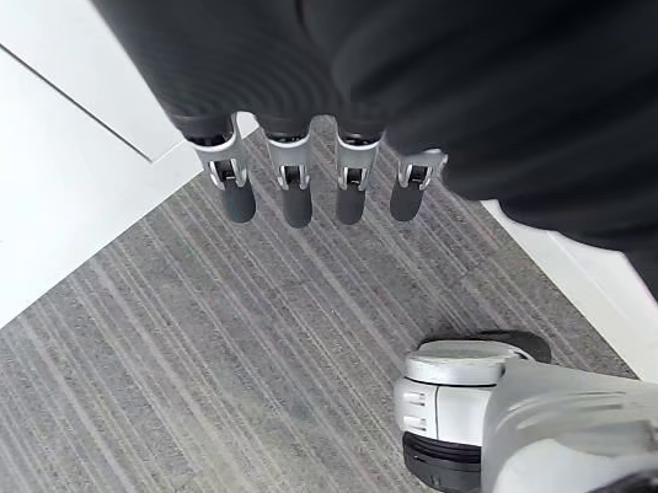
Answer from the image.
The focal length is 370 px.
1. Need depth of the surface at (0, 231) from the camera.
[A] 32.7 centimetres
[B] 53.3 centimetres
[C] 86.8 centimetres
[B] 53.3 centimetres
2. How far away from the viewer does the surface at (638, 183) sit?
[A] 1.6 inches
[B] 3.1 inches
[B] 3.1 inches
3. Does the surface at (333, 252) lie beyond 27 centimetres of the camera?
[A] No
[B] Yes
[B] Yes
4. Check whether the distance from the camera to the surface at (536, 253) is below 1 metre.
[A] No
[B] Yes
[B] Yes
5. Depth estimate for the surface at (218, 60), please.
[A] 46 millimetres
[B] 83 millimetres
[B] 83 millimetres
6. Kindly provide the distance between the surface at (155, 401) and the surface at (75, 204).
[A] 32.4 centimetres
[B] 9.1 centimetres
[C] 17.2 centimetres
[A] 32.4 centimetres
